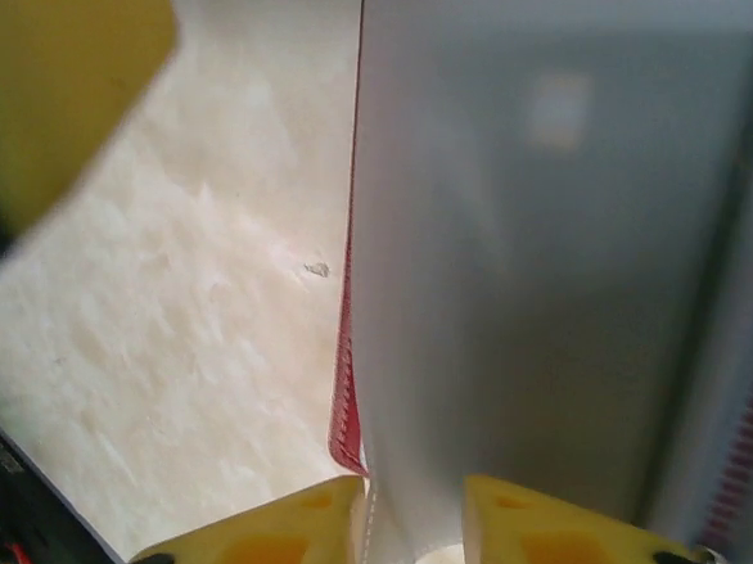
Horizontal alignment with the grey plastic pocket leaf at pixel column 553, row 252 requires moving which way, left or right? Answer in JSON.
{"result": "right"}

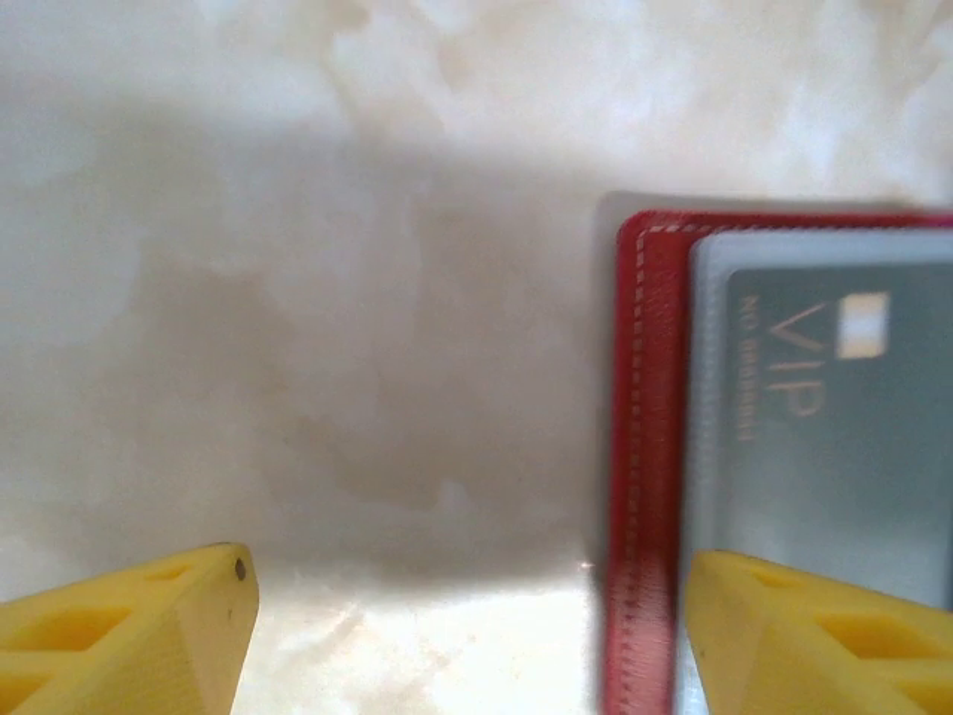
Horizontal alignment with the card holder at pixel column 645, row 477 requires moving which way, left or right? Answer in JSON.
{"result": "right"}

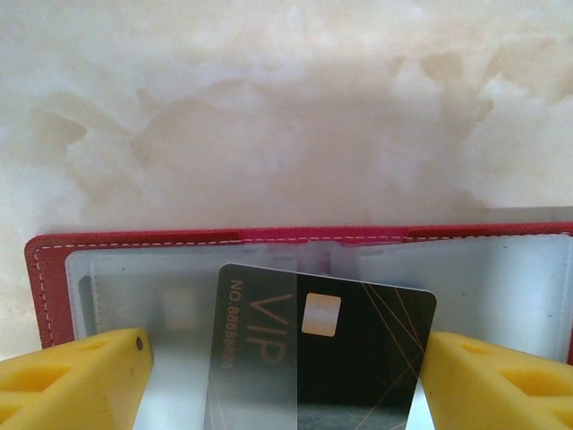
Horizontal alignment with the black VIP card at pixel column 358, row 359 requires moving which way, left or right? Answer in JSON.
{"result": "right"}

